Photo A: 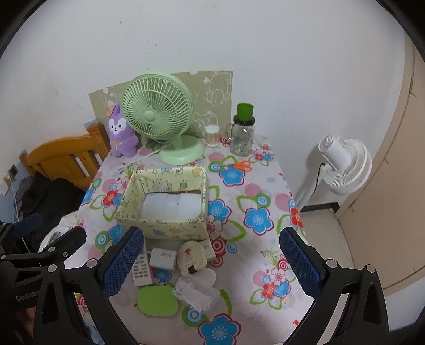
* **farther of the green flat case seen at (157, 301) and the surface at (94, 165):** The surface at (94, 165).
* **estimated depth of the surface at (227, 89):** 21 inches.
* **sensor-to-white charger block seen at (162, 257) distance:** 13 inches.
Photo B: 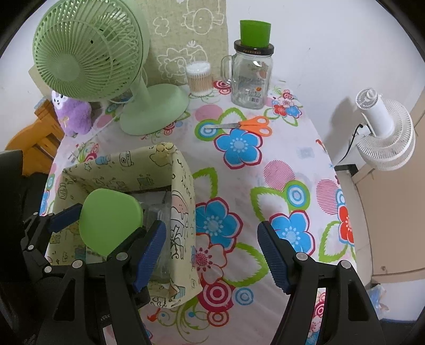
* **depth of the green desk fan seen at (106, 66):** 5 inches.
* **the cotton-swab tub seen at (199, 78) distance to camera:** 12 inches.
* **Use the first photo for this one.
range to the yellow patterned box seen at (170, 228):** 13 inches.
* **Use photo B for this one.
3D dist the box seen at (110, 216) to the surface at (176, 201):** 3 inches.
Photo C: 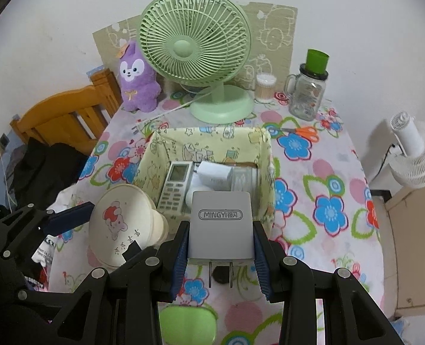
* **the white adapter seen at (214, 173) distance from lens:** 12 inches.
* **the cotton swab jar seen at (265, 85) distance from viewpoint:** 17 inches.
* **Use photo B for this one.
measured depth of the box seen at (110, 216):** 6 inches.
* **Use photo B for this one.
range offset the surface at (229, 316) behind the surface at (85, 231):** 1 inch.
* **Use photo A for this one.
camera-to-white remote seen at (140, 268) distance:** 12 inches.
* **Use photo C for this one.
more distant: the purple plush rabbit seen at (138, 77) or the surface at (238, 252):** The purple plush rabbit seen at (138, 77).
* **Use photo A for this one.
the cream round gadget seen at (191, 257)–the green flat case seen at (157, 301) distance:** 5 inches.
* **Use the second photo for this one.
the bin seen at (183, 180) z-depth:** 6 inches.
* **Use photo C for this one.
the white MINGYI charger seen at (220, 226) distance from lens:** 4 inches.
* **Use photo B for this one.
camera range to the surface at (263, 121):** 12 inches.
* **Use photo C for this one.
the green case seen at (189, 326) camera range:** 8 inches.
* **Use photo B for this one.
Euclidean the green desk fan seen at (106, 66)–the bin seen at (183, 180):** 7 inches.
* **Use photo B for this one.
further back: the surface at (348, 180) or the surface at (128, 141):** The surface at (348, 180).
